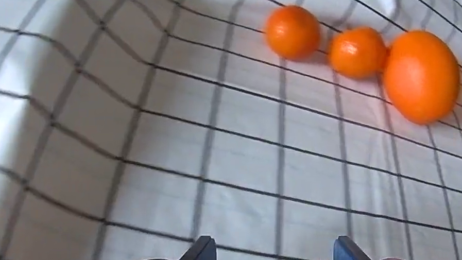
Taking horizontal pixel position as a number rising toward the right, does the tiny orange fruit at pixel (293, 31) score lower than the big orange at pixel (422, 75)? -> yes
Between the claim that the big orange at pixel (422, 75) is further left than the tiny orange fruit at pixel (293, 31) and the claim that the tiny orange fruit at pixel (293, 31) is further left than the big orange at pixel (422, 75), which is mistaken, the first claim or the second claim? -> the first claim
